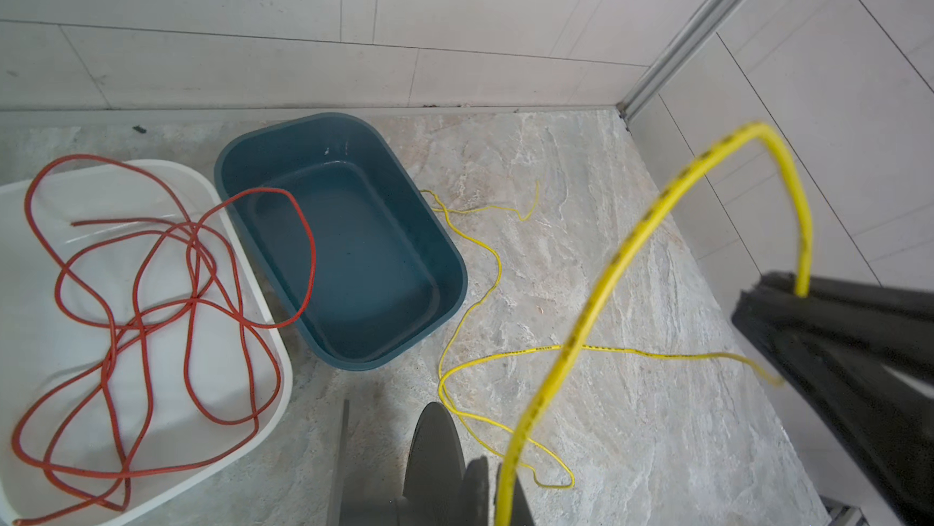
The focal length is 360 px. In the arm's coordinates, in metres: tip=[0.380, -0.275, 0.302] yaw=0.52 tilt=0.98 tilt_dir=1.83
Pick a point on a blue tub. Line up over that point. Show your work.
Blue tub: at (376, 272)
Where the gripper would land: (480, 479)
Offset right in the picture ≈ -0.017 m
Offset up in the picture ≈ 0.185 m
Picture right, in the arm's axes = (cos(yaw), sin(yaw)) = (cos(0.52), sin(0.52)) = (0.868, 0.497)
Picture up, in the arm's axes = (-sin(yaw), cos(yaw)) = (-0.497, 0.868)
Move = offset right · picture right + offset up · picture up = -0.017 · (0.868, 0.497) + 0.185 · (-0.497, 0.868) = (-0.107, 0.152) m
New position = tip + move = (0.380, -0.275) + (-0.107, 0.152) = (0.273, -0.123) m
Length of the move = √((-0.107)² + 0.152²) = 0.186 m
Lined up to begin with (within 0.02 m)? 0.186 ≥ 0.02, so no
